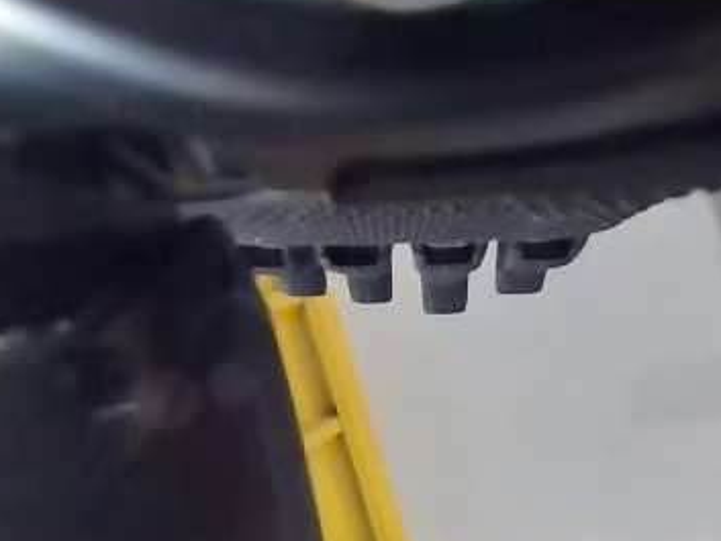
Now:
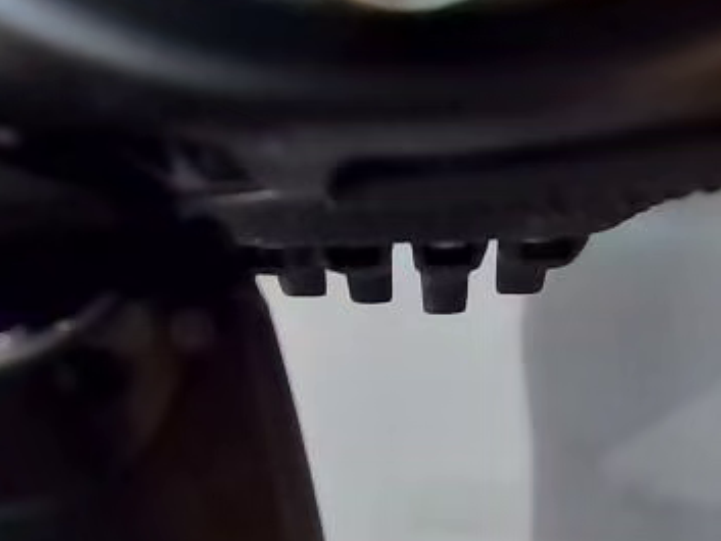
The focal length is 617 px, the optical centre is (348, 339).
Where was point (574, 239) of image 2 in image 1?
on the gripper
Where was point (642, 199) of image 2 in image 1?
on the gripper
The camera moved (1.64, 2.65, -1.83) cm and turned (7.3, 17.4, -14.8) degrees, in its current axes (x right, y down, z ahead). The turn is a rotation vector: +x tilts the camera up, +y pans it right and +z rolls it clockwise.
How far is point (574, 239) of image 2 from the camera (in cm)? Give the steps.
Match in image 1: it moves with the camera, so can't triangulate
Depth by eye ~ 11.2 cm
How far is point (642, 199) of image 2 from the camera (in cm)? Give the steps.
Match in image 1: it moves with the camera, so can't triangulate
Depth by eye ~ 6.9 cm
